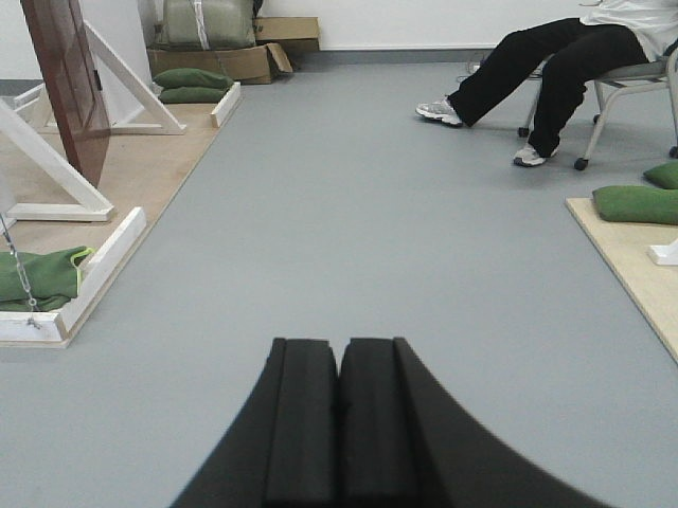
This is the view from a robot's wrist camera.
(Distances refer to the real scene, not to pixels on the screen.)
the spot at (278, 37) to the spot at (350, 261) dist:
8.4 feet
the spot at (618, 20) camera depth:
7.3 feet
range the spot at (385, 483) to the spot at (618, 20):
8.5 feet
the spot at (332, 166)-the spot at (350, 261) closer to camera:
the spot at (350, 261)
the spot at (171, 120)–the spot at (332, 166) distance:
3.2 feet
